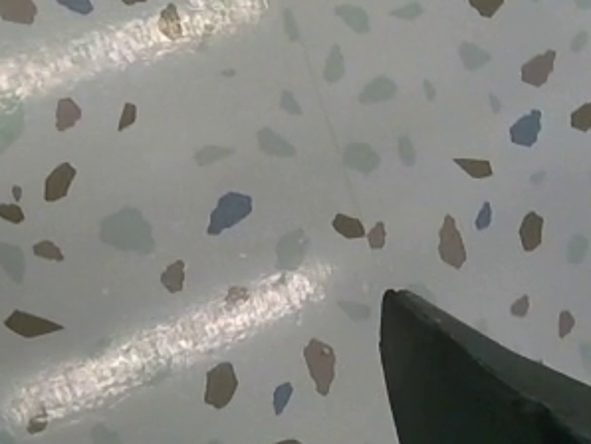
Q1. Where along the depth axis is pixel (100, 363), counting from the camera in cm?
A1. 25.5

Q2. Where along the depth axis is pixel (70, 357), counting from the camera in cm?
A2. 25.1

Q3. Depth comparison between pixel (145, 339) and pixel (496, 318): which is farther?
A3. pixel (496, 318)

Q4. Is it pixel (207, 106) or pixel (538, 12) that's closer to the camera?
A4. pixel (207, 106)

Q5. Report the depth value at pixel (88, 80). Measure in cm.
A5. 25.1

